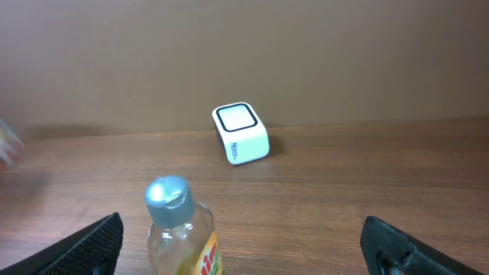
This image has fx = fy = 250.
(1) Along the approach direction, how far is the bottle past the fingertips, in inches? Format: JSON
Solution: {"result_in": 2}
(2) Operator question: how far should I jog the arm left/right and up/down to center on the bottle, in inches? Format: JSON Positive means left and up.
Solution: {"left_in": 2, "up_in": -3}
